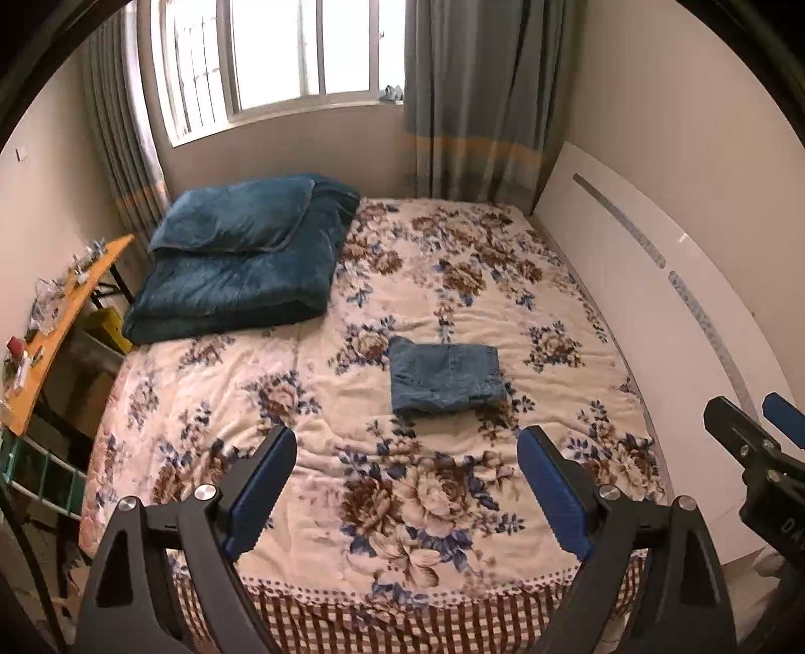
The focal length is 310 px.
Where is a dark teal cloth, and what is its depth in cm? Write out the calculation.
Position in the image: (451, 378)
Edges: (391, 377), (499, 371)
Span in the image = √((499 − 391)² + (377 − 371)²) = 108 px
Real span ≈ 29.5 cm
Depth = focal length × real span / span in the image = 310 × 29.5 / 108 = 84.7 cm
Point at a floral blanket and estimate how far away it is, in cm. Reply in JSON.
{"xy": [403, 535], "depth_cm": 58.9}
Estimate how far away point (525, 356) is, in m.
0.909
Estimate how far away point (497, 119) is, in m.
1.245
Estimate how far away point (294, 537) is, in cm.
55.7
